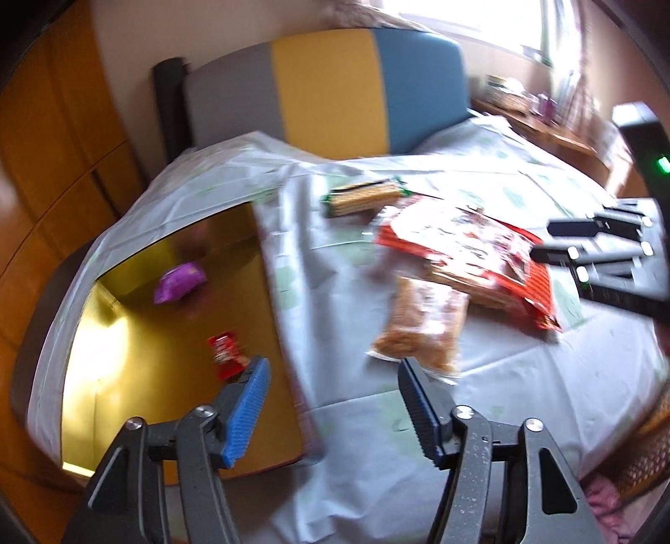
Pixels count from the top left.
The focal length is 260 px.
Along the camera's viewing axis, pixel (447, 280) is 8 inches out.
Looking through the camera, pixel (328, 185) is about 14 inches away.
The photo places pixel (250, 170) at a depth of 19 inches.
